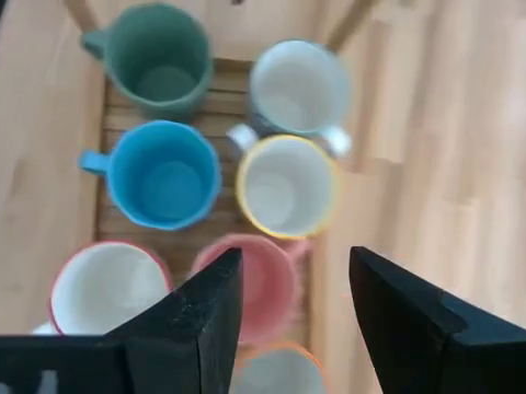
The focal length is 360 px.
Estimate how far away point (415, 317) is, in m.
0.069
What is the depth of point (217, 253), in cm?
29.1
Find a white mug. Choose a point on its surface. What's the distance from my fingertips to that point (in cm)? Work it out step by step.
Where the fingertips would meet: at (302, 259), depth ≈ 10.9 cm
White mug: at (296, 81), depth ≈ 33.7 cm
Forward = object depth − fingertip depth = 33.7 − 10.9 = 22.8 cm
Right of the fingertips ≈ 1.6 cm
Down from the fingertips ≈ -13.0 cm
Distance = √(forward² + right² + down²) = √(22.8² + 1.6² + (-13.0)²) = 26.3 cm
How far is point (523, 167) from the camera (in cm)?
46.9
